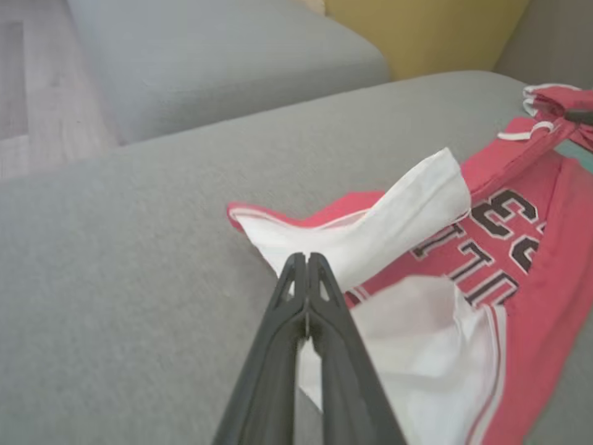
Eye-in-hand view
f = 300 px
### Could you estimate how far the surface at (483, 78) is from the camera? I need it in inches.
21.9 in.

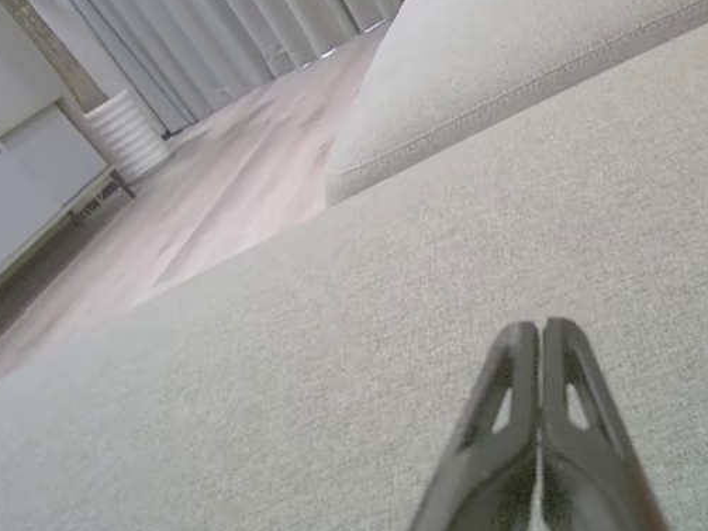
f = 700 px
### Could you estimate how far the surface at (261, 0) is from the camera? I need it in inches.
156.4 in.

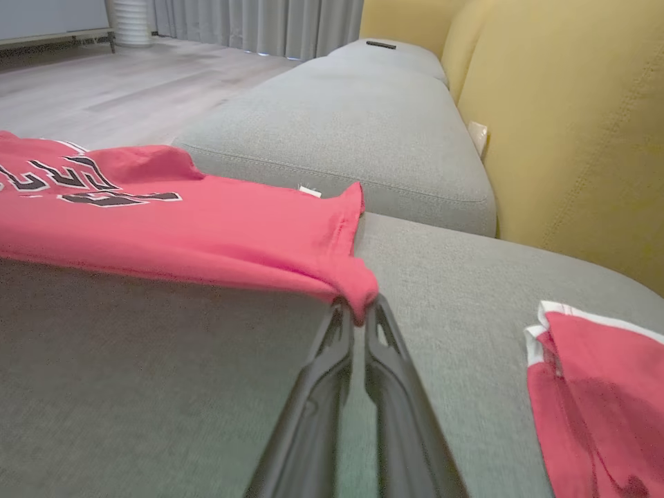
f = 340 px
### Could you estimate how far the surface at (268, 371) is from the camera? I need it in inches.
6.9 in.

